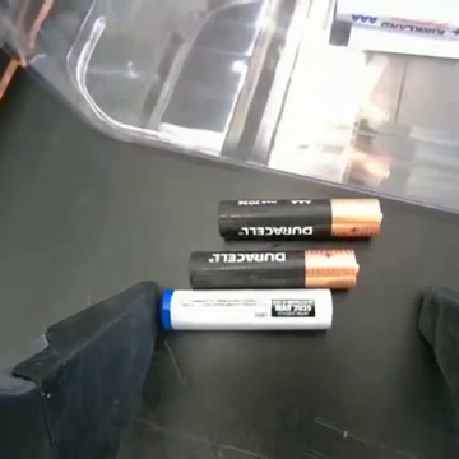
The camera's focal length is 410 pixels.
Q: distance gripper fingertips→the white battery at pixel <246, 311>? Answer in inches.
A: about 0.6 inches
